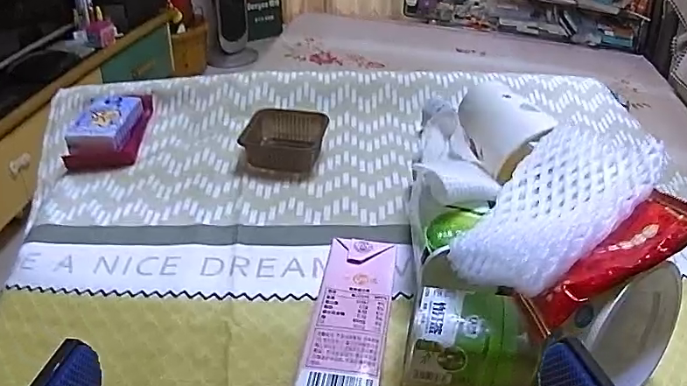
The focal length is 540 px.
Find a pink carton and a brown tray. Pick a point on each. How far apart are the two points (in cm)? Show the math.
Pink carton: pixel (341, 354), depth ≈ 24.8 cm
Brown tray: pixel (284, 141), depth ≈ 46.1 cm
Gap across the image ≈ 12.8 cm
Depth gap = 46.1 − 24.8 = 21.3 cm
Straight-line distance = √(gap across the image² + depth gap²) = √(12.8² + 21.3²) = 24.9 cm
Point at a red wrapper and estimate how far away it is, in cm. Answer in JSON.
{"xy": [615, 257], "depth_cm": 23.6}
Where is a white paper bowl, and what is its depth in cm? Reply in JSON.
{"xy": [641, 327], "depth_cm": 26.6}
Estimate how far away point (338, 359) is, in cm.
24.6
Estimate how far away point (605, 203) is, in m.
0.257
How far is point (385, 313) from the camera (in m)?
0.269
